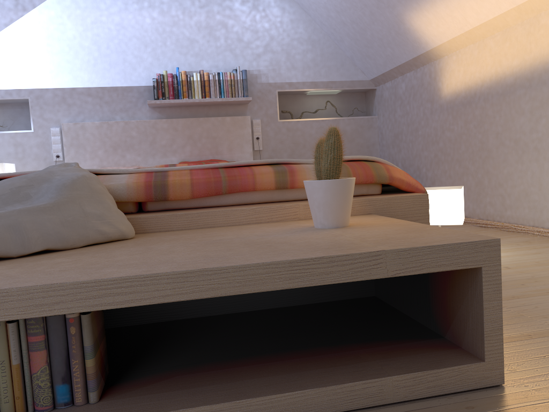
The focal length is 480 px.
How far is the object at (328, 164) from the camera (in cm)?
131.6
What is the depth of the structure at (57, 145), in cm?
418.1
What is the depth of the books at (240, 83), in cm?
436.4
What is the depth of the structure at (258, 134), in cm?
453.2
